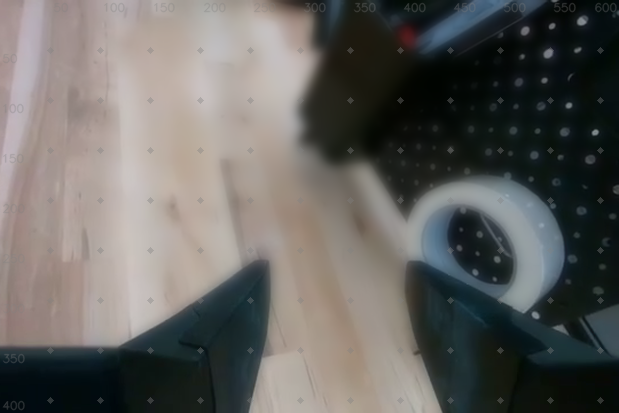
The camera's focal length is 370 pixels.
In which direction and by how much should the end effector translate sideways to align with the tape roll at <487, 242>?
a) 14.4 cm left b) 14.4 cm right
b

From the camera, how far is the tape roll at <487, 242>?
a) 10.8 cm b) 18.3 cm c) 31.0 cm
c

